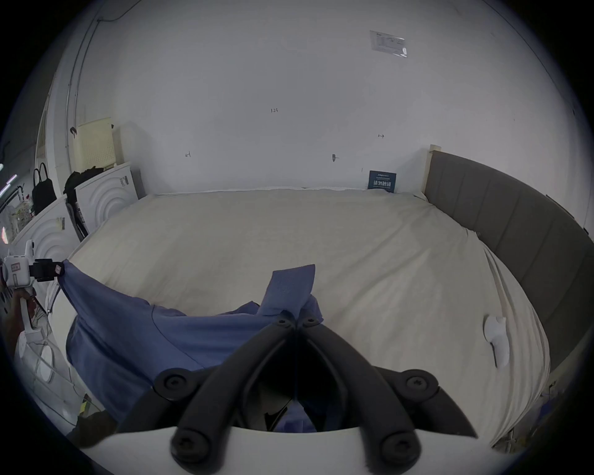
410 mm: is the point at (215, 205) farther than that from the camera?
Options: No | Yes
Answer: Yes
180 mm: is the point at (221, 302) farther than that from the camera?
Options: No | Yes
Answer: Yes
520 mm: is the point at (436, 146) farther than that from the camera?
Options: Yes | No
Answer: Yes
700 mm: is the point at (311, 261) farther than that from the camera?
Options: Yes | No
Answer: No
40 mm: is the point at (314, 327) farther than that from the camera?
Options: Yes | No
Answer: Yes
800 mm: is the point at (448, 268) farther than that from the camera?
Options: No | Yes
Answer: No
